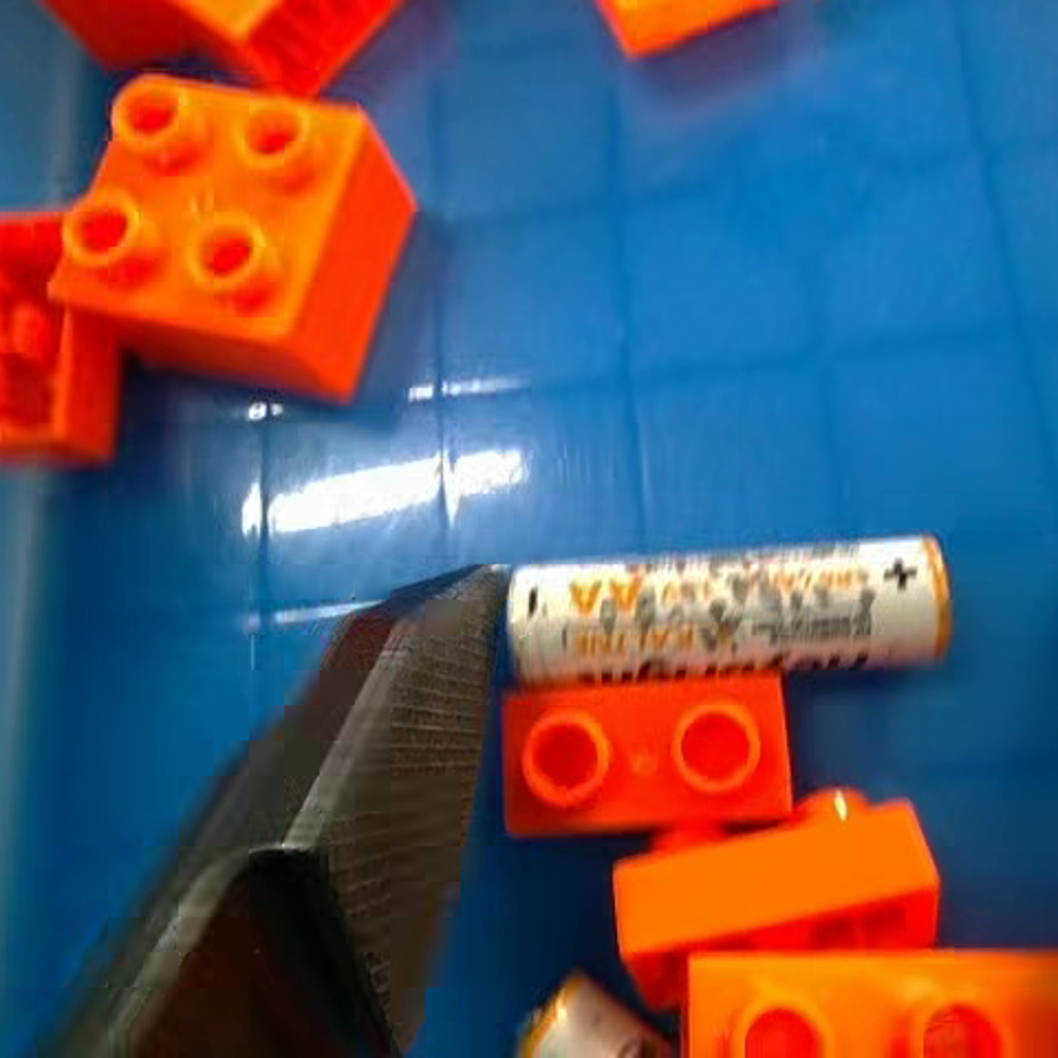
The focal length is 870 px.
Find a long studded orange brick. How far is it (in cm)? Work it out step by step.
Location: (239, 230)
Opposite edges: (205, 371), (267, 96)
Size in pixels = √((267 − 205)² + (371 − 96)²) = 282 px
Actual size ≈ 3.5 cm
Distance = focal length × actual size ÷ size in pixels = 870 × 3.5 ÷ 282 = 10.8 cm
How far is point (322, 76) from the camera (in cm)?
12.8
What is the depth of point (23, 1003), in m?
0.097
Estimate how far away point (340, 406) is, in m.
0.118
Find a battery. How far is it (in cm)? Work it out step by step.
Location: (865, 605)
Opposite edges: (724, 553), (733, 670)
Size in pixels = √((733 − 724)² + (670 − 553)²) = 117 px
Actual size ≈ 1.4 cm
Distance = focal length × actual size ÷ size in pixels = 870 × 1.4 ÷ 117 = 10.4 cm
